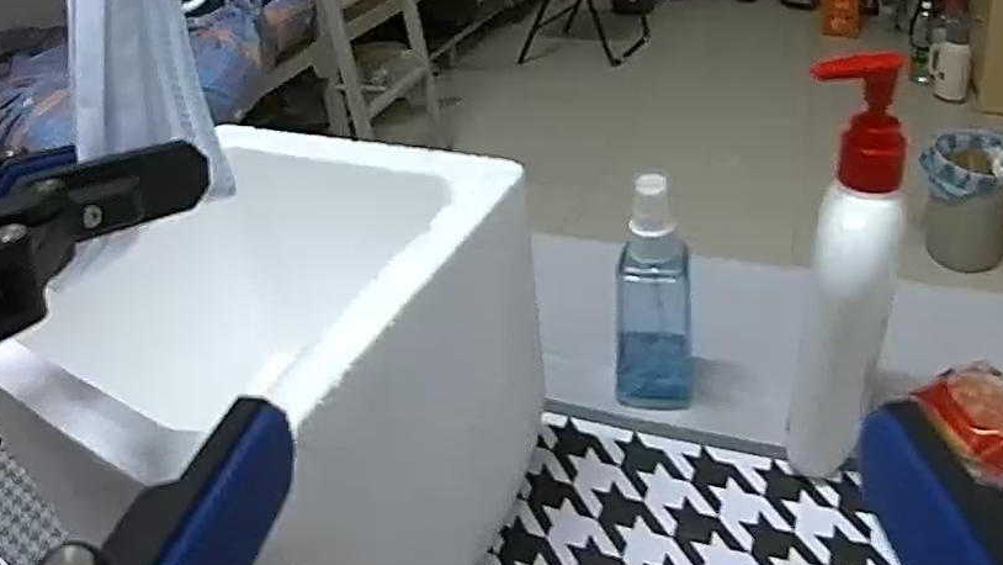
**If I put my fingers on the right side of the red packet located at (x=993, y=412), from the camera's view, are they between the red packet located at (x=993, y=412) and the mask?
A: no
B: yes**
A

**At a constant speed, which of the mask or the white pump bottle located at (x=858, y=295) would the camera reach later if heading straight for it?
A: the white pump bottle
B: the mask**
A

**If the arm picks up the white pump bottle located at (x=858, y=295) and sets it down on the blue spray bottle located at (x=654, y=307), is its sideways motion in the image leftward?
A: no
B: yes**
B

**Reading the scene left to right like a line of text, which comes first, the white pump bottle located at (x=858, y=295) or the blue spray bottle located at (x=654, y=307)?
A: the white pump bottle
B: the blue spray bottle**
B

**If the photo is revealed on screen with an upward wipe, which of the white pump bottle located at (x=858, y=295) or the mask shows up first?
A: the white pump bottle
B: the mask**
A

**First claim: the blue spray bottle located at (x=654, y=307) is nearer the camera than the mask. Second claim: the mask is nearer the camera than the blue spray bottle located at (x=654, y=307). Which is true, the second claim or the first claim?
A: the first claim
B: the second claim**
B

